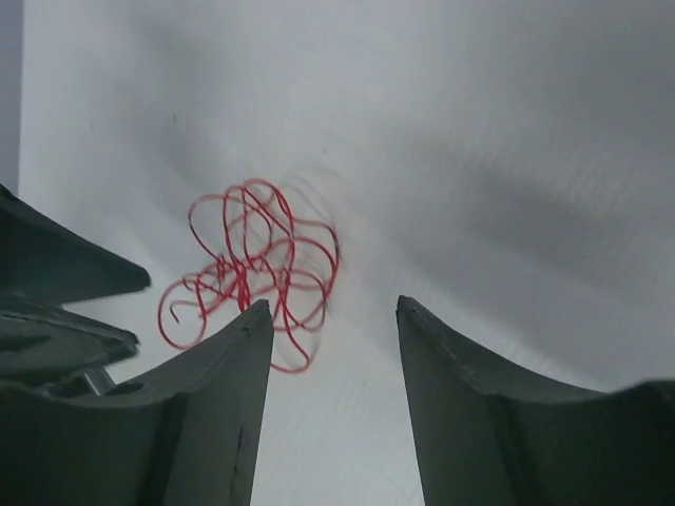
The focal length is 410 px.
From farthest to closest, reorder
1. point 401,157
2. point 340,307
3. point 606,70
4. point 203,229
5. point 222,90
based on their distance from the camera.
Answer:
point 203,229 → point 222,90 → point 340,307 → point 401,157 → point 606,70

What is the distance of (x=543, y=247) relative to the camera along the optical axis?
5.94 inches

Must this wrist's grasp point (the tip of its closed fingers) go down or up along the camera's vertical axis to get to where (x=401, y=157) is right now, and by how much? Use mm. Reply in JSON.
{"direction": "up", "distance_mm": 62}

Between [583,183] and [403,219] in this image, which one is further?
[403,219]

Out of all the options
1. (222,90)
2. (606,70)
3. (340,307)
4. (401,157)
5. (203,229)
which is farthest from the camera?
(203,229)

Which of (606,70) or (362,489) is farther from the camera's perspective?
(362,489)

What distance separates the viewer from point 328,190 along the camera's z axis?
0.683ft

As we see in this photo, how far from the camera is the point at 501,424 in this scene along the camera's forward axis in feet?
0.183

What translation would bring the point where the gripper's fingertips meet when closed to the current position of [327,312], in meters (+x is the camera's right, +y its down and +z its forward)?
(-0.005, 0.011, 0.070)

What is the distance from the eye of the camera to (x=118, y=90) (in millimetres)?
322

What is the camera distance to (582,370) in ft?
0.486

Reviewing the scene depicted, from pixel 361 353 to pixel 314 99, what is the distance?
0.427 ft

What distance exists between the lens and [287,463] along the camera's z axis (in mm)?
256

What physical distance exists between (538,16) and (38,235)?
24.4cm

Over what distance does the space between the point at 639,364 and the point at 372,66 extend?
15.6 centimetres

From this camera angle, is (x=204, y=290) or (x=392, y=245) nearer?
(x=392, y=245)

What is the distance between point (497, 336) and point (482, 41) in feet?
0.376

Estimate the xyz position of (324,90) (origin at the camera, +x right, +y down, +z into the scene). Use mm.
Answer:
(-7, -83, 201)

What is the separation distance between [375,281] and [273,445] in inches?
5.47

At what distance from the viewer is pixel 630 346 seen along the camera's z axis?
5.44 inches

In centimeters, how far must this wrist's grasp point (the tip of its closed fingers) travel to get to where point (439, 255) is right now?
5.5

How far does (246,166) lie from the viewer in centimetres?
24.2

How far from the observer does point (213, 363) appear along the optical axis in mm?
89

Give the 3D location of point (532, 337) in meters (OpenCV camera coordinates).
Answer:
(0.074, 0.030, 0.157)

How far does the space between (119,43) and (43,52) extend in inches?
6.18

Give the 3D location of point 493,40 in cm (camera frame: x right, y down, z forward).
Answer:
(5.7, -8.1, 15.2)

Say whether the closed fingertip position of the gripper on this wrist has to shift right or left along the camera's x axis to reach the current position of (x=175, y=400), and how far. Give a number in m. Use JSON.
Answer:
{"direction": "left", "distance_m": 0.024}
